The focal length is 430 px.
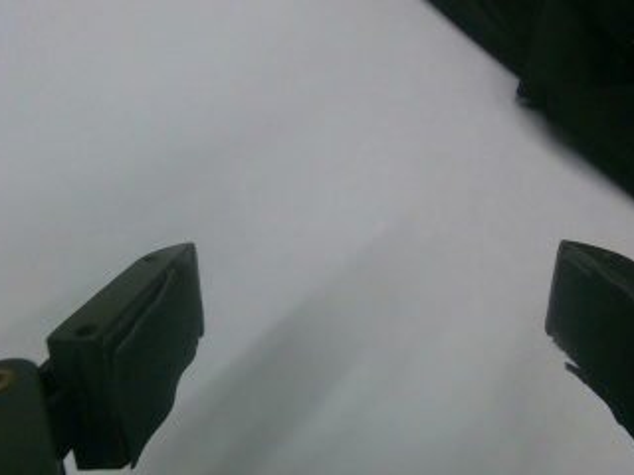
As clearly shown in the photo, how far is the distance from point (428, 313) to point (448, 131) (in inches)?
3.99

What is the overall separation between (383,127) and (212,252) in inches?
4.10

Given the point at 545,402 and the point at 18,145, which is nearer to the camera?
the point at 545,402

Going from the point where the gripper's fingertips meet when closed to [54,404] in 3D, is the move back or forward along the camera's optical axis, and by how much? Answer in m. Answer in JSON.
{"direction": "back", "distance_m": 0.054}

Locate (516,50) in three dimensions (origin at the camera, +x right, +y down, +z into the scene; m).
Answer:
(0.119, -0.112, 0.251)

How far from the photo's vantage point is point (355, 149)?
0.199 meters

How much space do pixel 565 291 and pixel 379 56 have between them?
18.6 cm

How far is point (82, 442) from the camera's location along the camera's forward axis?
0.210ft

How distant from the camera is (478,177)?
202 millimetres

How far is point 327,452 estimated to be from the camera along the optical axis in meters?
0.133

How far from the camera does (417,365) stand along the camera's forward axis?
0.495ft

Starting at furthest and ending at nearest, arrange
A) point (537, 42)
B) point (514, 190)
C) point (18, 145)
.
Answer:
1. point (537, 42)
2. point (514, 190)
3. point (18, 145)

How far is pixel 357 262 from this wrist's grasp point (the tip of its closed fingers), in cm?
5.6

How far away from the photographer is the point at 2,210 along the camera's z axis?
6.23 inches

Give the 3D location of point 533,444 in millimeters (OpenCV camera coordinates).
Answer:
(74, 70, 142)

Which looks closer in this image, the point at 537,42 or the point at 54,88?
the point at 54,88

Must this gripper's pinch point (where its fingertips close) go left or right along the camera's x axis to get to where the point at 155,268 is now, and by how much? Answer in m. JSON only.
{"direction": "left", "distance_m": 0.044}

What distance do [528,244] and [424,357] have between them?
7.4cm

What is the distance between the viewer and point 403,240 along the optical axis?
0.581ft

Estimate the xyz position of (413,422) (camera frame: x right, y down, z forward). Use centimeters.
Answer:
(3.2, 6.1, 14.1)

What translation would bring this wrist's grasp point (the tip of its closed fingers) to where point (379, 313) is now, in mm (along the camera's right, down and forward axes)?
(9, 21, 46)

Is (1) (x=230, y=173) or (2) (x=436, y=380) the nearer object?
(2) (x=436, y=380)

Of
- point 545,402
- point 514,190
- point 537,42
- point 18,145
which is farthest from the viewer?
point 537,42

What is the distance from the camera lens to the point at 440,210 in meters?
0.188

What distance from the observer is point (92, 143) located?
0.589 ft

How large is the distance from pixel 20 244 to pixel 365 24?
0.207 meters
